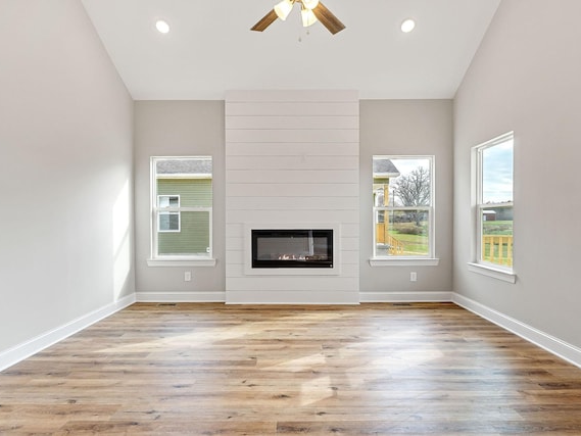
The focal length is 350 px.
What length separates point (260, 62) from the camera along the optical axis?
4416 mm

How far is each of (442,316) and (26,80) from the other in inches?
186

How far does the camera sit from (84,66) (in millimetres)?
3779

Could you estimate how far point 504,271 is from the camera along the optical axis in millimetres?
3672

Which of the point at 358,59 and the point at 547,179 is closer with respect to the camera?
the point at 547,179

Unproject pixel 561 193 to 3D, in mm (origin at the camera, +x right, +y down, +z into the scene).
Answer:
(2222, -201, 2877)

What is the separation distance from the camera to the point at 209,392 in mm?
2335

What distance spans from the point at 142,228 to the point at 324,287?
8.60ft

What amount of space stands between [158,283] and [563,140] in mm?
4788

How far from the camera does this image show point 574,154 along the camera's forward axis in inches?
108

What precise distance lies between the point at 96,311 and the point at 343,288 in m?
2.97

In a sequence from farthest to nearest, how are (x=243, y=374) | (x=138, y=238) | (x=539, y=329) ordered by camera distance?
(x=138, y=238) > (x=539, y=329) > (x=243, y=374)

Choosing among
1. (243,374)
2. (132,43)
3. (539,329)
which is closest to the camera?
(243,374)

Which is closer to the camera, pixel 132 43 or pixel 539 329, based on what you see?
pixel 539 329

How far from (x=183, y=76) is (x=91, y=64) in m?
1.04

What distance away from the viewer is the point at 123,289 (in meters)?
4.58

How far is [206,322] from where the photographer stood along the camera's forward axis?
3932mm

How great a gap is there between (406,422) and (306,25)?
2.74 m

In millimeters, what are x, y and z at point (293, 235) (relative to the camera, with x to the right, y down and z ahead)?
(43, 235, 4781)

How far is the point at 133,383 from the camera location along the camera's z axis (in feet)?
8.15

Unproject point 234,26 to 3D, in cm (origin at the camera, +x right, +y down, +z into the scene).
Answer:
(-63, -217, 402)

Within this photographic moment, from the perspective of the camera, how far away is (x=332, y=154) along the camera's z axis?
4.69 meters

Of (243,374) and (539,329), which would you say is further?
(539,329)
